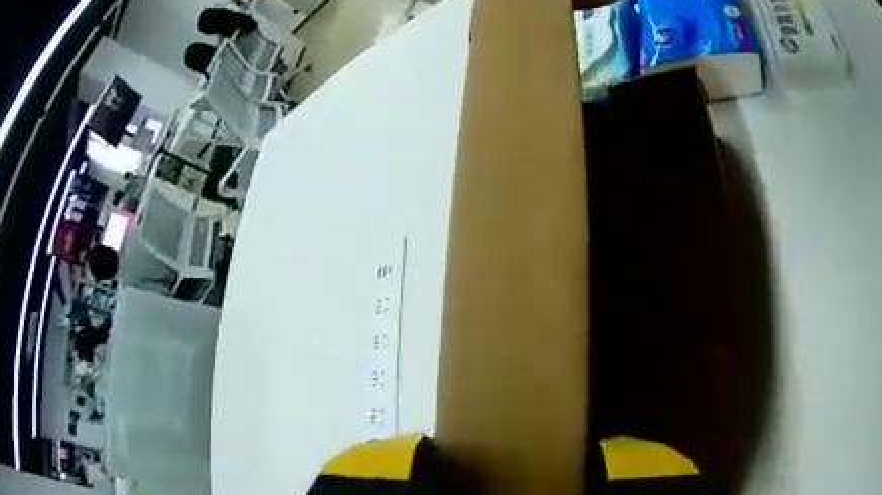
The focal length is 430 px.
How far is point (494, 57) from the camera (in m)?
0.146
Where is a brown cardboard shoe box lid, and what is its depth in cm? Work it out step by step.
Position in the image: (516, 296)
Edges: (444, 305), (587, 311)
Apparent span = √((587 - 444)² + (311 - 305)²) = 143 px
Real span ≈ 3.9 cm
Distance = focal length · real span / apparent span = 430 · 3.9 / 143 = 11.7 cm
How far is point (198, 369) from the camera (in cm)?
77.4
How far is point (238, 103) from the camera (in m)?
1.817
